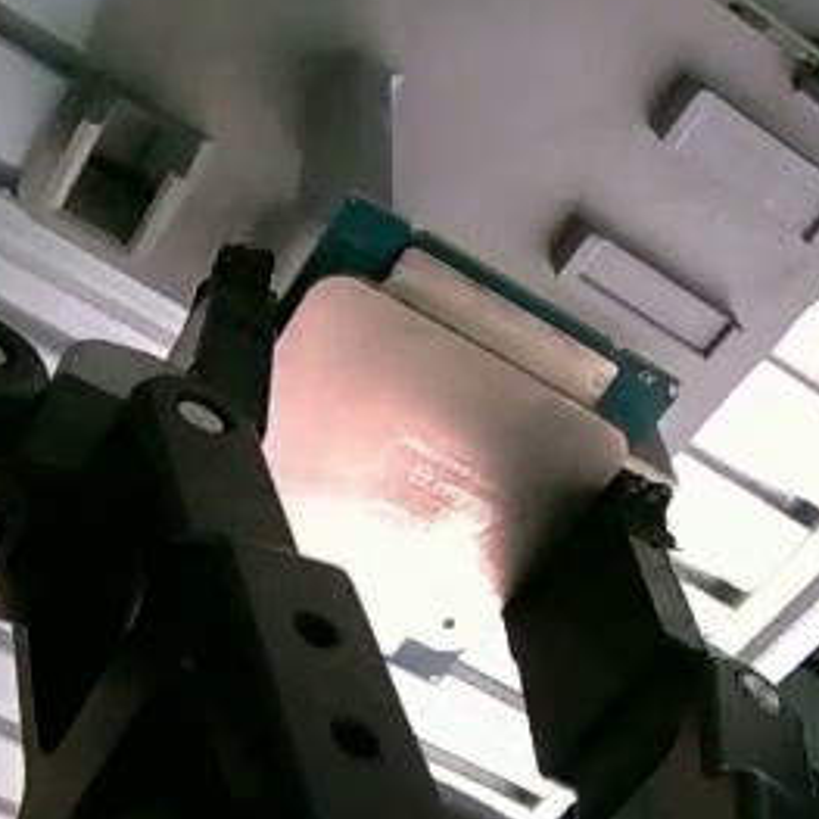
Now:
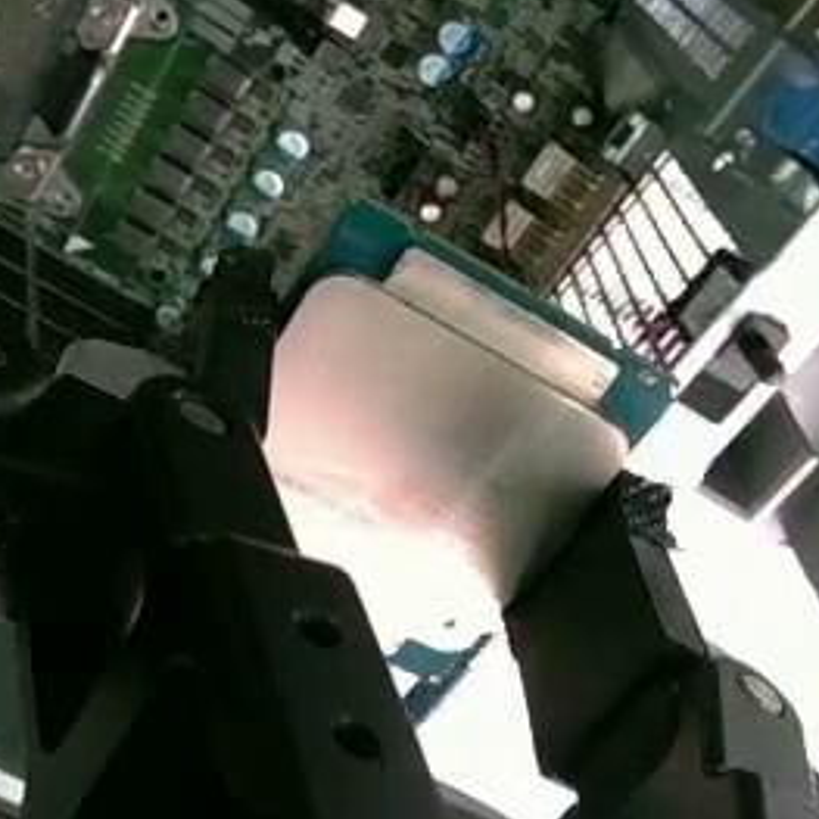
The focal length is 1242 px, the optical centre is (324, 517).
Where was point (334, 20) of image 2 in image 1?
out of view
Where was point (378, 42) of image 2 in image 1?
out of view
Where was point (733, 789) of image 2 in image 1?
on the gripper
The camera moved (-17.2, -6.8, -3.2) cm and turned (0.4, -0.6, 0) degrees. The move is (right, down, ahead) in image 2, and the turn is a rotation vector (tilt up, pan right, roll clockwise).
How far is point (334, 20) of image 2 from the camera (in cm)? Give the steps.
Same point in image 1: out of view, so can't triangulate
Depth by eye ≈ 29.5 cm
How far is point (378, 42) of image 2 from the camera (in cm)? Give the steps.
Same point in image 1: out of view, so can't triangulate
Depth by eye ≈ 31.5 cm
